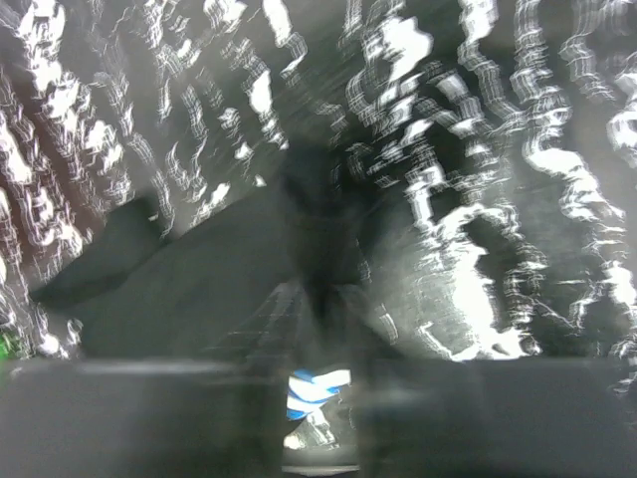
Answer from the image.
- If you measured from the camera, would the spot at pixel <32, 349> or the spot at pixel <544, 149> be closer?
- The spot at pixel <544, 149>.
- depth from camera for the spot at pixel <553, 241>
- About 297 mm.
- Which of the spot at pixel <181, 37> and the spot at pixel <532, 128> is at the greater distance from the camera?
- The spot at pixel <181, 37>.
